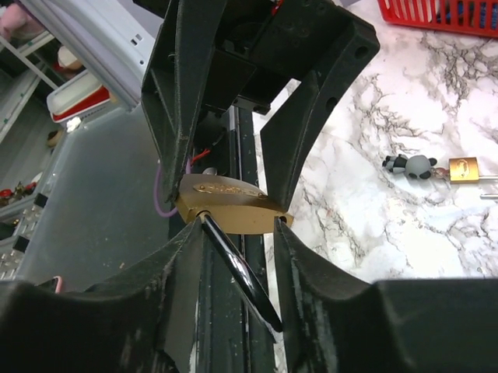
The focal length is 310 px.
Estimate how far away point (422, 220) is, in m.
0.332
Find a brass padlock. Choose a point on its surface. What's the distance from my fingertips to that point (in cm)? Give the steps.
Where the fingertips would meet: at (238, 228), depth ≈ 14.9 cm
Brass padlock: at (239, 206), depth ≈ 16.1 cm
Ahead = object depth - fingertip depth = 16.1 - 14.9 = 1.2 cm
Right of the fingertips ≈ 0.0 cm
Down from the fingertips ≈ -1.0 cm
Total distance = √(ahead² + right² + down²) = √(1.2² + 0.0² + (-1.0)²) = 1.6 cm
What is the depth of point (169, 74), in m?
0.180
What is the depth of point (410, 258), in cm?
31.6
